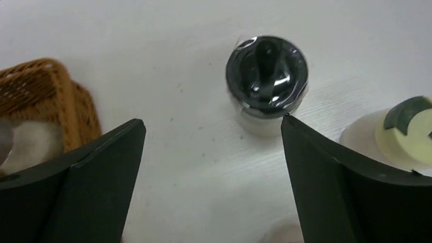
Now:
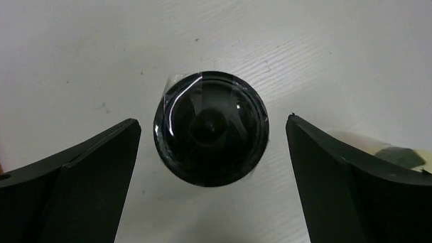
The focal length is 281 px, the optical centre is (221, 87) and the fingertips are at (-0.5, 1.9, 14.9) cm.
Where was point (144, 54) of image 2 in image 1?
[212, 50]
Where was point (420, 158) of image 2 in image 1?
[430, 103]
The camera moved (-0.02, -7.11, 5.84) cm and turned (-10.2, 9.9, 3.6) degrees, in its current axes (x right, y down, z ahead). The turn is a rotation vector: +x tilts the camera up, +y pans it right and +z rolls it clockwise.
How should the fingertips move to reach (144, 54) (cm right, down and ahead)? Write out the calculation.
In image 1: (212, 50)
Lens distortion: small
With the camera's turn undone = (212, 50) rotated by (10.2, -9.9, -3.6) degrees = (157, -2)
Shift in y = -2 − 54 = -56 px
Pixels from centre = -2 − 87 = -89 px
Depth = (focal length × move down − pixels from centre × move ahead) / shift = (281 × (-7.11) − (-89) × 5.84) / (-56) = (-1997.91 − (-519.76)) / (-56) = -1478.15 / (-56) = 26.4 cm
Right of the camera = (x − centre x) × depth / focal length = (144 − 221) × 26.4 / 281 = -7.2 cm
Down from the camera = (y − centre y) × depth / focal length = (54 − 87) × 26.4 / 281 = -3.1 cm
Offset = (right, down, depth) − fingertips = (-7.2, -3.1, 26.4) − (-0.5, 1.9, 14.9) = (-6.7, -5.0, 11.5) cm
Between the fingers? no
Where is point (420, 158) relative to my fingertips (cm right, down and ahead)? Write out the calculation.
In image 1: (430, 103)
Lens distortion: small
With the camera's turn undone = (430, 103) rotated by (10.2, -9.9, -3.6) degrees = (363, 43)
Shift in y = 43 − 158 = -115 px
Pixels from centre = 43 − 87 = -44 px
Depth = (focal length × move down − pixels from centre × move ahead) / shift = (281 × (-7.11) − (-44) × 5.84) / (-115) = (-1997.91 − (-256.96)) / (-115) = -1740.95 / (-115) = 15.1 cm
Right of the camera ≈ 10.9 cm
Down from the camera ≈ 3.9 cm
Offset = (right, down, depth) − fingertips = (10.9, 3.9, 15.1) − (-0.5, 1.9, 14.9) = (11.4, 2.0, 0.2) cm
Between the fingers? no
